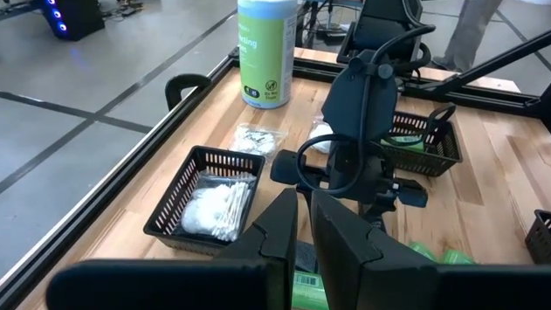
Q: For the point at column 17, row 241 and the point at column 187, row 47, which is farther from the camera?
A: the point at column 187, row 47
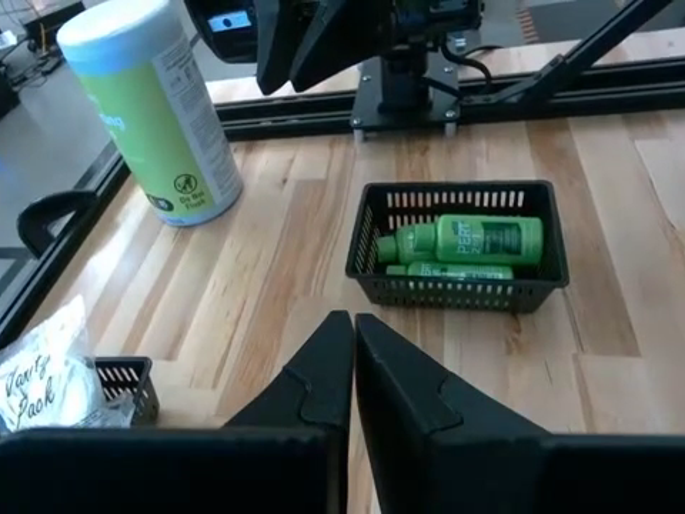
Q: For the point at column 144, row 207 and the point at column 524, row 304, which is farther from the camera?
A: the point at column 144, row 207
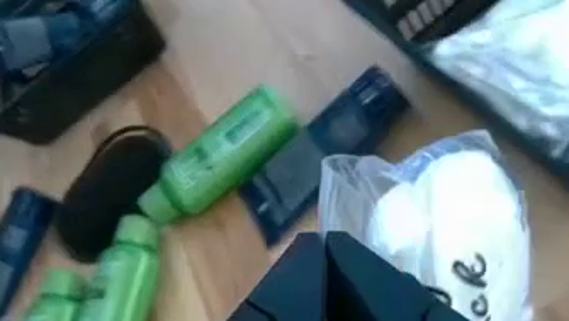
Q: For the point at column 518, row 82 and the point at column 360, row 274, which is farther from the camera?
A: the point at column 518, row 82
